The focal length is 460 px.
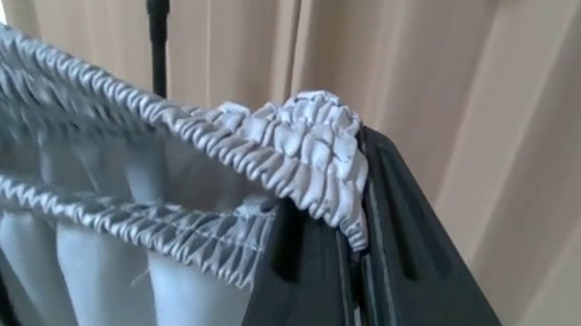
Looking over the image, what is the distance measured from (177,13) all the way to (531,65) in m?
0.607

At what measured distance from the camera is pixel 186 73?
90.9cm

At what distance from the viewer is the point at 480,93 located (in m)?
0.561

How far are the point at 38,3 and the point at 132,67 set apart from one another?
1.115 feet

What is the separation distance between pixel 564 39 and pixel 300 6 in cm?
38.0

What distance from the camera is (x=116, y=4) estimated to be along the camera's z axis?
0.933m

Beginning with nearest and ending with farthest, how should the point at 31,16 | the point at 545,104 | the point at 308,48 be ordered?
the point at 545,104
the point at 308,48
the point at 31,16

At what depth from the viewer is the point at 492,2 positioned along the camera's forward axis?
0.499 metres

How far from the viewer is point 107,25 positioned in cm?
97.0

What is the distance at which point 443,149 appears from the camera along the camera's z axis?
2.070 ft

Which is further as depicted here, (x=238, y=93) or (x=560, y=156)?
(x=238, y=93)

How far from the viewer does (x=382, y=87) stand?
66.6 cm

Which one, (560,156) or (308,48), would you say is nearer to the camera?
(560,156)

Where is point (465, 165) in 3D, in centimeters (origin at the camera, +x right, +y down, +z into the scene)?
(24.5, 0.4, 62.6)

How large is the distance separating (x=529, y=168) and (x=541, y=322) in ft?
0.841

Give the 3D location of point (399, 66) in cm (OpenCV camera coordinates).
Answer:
(15.5, -13.6, 63.5)

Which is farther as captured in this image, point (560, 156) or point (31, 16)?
point (31, 16)

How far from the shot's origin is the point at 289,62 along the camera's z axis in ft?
2.522

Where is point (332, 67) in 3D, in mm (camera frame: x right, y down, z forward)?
(63, -142, 676)

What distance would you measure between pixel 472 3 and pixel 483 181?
0.817 feet

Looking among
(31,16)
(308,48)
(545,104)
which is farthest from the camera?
(31,16)

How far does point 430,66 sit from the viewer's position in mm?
598

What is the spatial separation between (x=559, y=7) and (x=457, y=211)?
1.024 feet
